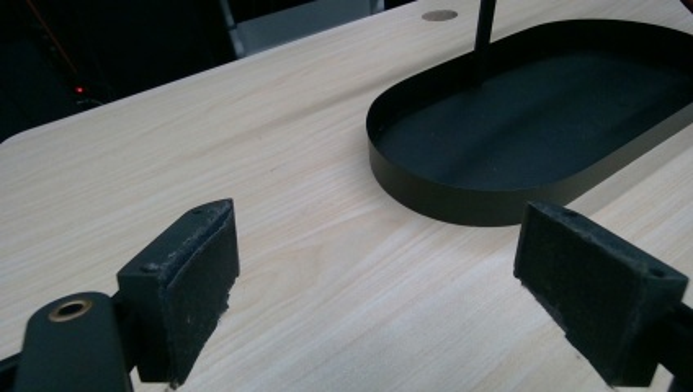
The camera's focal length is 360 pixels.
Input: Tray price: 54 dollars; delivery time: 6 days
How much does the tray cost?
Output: 54 dollars
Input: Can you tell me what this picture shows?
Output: Two dark gripper fingers reach over a pale wood-grain table with a black, round-ended tray on it.
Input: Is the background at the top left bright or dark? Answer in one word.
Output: Dark
Input: distance from camera to the tray located at (492,133), in inches? Roughly is fine.
Output: Maybe 11 in.
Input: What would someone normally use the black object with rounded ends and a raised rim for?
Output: Holding or carrying small items
